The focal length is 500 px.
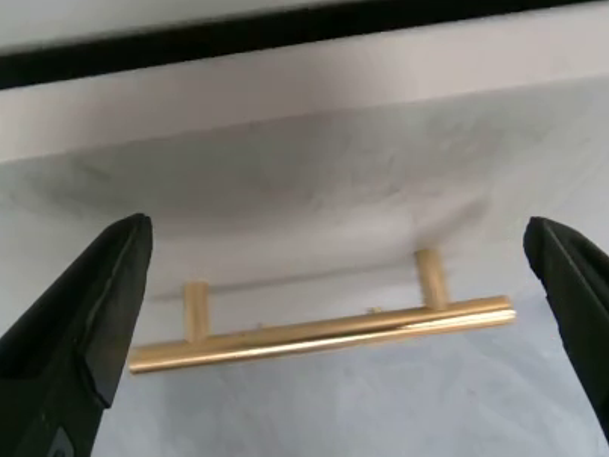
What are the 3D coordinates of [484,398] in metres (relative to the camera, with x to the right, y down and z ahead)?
(0.225, 0.213, 0.603)

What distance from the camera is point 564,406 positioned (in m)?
0.593

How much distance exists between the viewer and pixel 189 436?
2.014 feet

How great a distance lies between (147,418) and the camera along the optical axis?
2.042 feet

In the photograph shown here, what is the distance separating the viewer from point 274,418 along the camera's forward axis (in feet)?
2.000

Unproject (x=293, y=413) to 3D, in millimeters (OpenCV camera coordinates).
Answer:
(-13, 233, 611)

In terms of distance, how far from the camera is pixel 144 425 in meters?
0.621

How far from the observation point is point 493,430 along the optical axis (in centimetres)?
59.5

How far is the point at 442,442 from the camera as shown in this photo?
0.596 meters

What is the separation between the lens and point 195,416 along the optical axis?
0.617m

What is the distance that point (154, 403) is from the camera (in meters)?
0.629

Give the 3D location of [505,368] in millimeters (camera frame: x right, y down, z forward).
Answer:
(254, 176, 611)
